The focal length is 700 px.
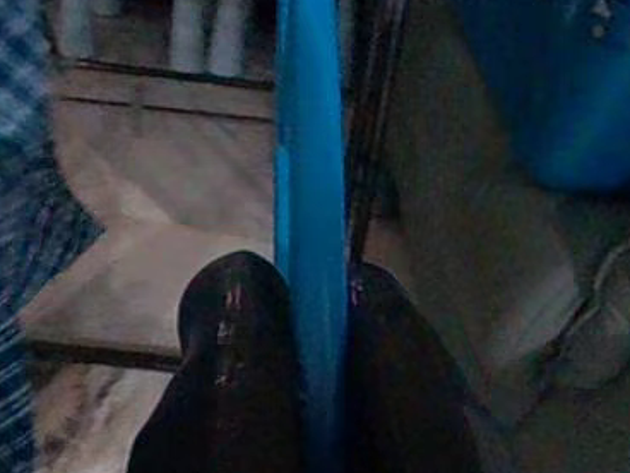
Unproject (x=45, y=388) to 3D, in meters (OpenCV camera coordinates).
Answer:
(-0.340, 0.191, 0.840)

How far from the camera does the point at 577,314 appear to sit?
57.9cm

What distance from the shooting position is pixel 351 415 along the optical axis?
0.228 ft

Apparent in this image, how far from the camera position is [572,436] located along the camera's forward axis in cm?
61.1

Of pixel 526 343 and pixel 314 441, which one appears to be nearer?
pixel 314 441

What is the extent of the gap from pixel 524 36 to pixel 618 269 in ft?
0.727

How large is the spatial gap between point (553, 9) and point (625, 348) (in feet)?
0.891

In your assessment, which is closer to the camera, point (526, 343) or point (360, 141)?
point (526, 343)

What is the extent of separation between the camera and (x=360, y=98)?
2.645 ft

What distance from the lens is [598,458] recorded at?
22.86 inches

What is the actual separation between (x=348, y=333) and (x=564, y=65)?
0.540 metres

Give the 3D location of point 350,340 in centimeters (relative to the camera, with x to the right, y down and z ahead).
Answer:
(0.4, 1.1, 7.5)

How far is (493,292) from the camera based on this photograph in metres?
0.639

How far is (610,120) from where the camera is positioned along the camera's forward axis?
1.813 ft

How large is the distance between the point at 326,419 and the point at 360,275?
1.9cm

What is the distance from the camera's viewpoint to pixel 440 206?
0.772 m

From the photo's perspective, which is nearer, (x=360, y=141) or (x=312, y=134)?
(x=312, y=134)
